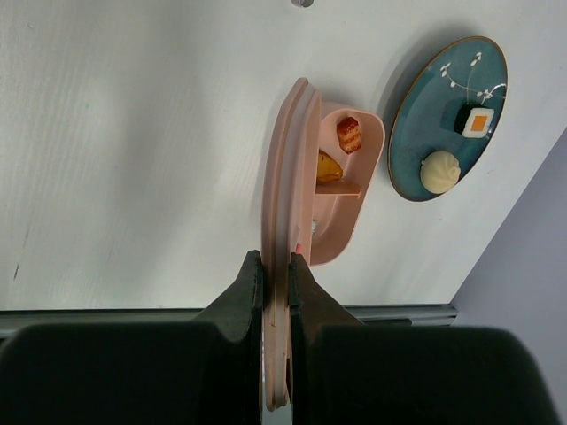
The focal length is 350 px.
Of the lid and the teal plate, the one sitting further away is the teal plate.
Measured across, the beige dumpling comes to 5 centimeters.
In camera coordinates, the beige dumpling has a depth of 46 centimeters.
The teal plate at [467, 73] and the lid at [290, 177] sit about 42 centimeters from each other.
